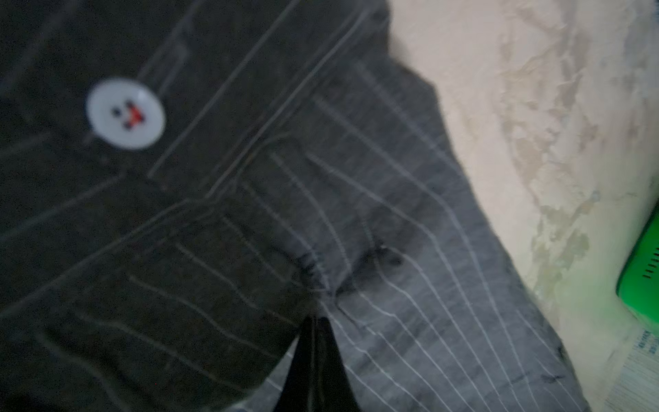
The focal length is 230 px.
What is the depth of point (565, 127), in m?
0.17
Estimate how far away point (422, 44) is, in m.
0.10
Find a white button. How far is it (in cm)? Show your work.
Location: (124, 107)
Opposite edges: (110, 144), (140, 83)
Size in pixels = sqrt((140 - 110)^2 + (144 - 83)^2) = 68 px
True size: about 1.7 cm
Depth = focal length * true size / size in pixels = 230 * 1.7 / 68 = 5.8 cm
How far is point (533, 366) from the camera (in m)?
0.19
